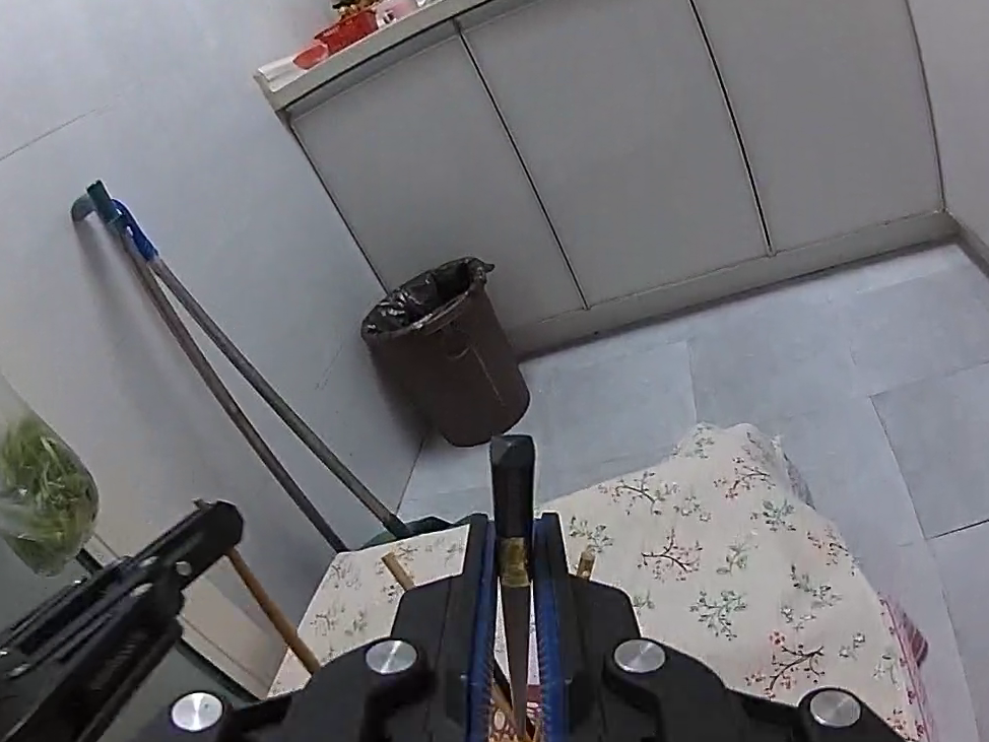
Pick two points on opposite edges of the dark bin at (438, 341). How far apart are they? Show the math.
Actual span ~ 22.5 cm
Edge pixels: (399, 385), (504, 332)
Apparent span = sqrt((504 - 399)**2 + (385 - 332)**2) = 118 px
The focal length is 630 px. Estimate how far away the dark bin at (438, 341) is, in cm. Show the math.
Distance from the camera = focal length * actual span / apparent span = 630 * 22.5 / 118 = 120.1 cm
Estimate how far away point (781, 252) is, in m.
1.175
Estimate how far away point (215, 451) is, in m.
0.812
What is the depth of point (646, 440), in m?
1.062
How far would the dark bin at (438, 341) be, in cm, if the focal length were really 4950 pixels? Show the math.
Distance from the camera = focal length * actual span / apparent span = 4950 * 22.5 / 118 = 943.9 cm
